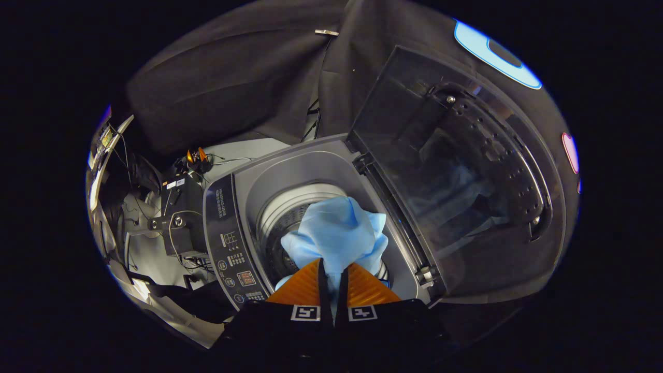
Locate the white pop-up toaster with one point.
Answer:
I can't answer that: there isn't a white pop-up toaster in the photo.
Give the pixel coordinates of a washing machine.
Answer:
(259, 176)
